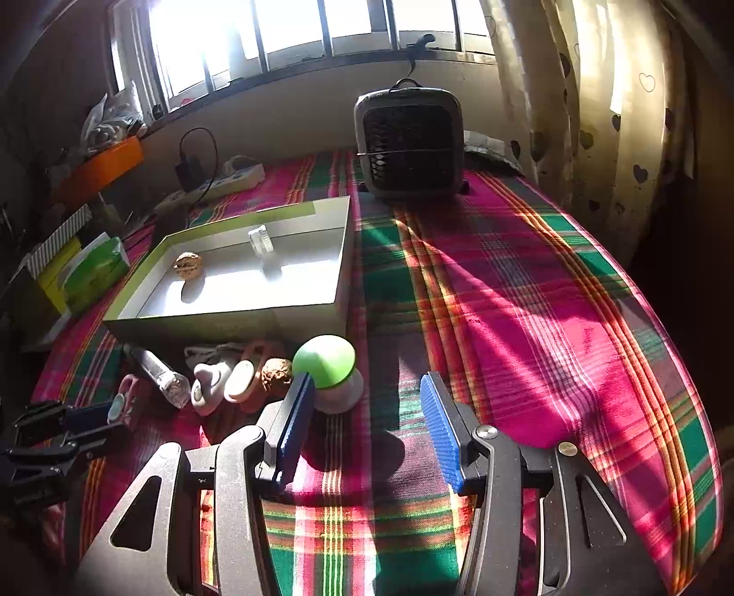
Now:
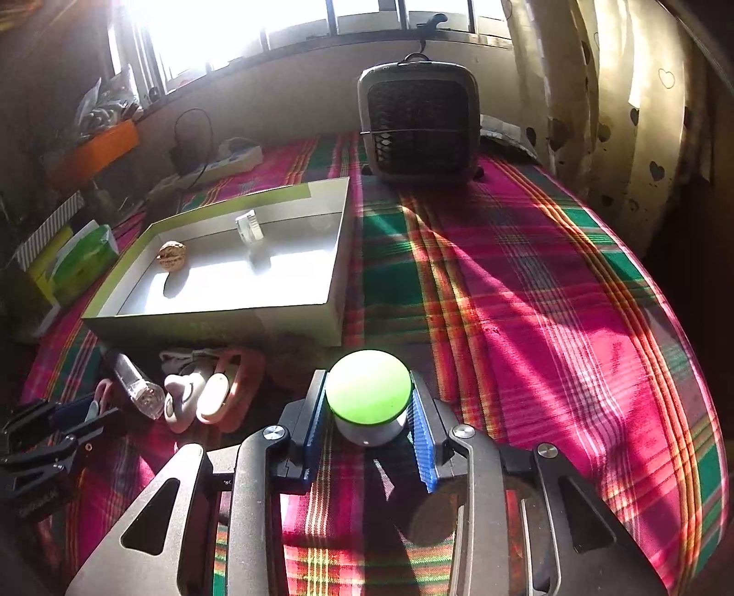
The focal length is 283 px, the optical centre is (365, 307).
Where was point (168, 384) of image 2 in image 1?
[197, 371]
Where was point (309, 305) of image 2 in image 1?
[318, 304]
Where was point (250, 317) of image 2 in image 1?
[267, 315]
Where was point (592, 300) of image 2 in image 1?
[565, 293]
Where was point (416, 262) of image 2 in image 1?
[408, 267]
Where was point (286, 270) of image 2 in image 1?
[297, 276]
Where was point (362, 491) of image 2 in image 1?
[370, 453]
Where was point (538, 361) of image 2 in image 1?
[515, 345]
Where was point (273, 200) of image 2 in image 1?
[281, 216]
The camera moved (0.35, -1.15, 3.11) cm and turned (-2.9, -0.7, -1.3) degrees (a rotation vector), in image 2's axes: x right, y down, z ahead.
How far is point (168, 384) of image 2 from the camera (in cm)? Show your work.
Match in image 1: (197, 371)
Lens distortion: too large to triangulate
Depth by eye ≈ 12.0 cm
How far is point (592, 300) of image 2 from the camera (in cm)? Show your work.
Match in image 1: (565, 293)
Lens distortion: too large to triangulate
Depth by eye ≈ 15.0 cm
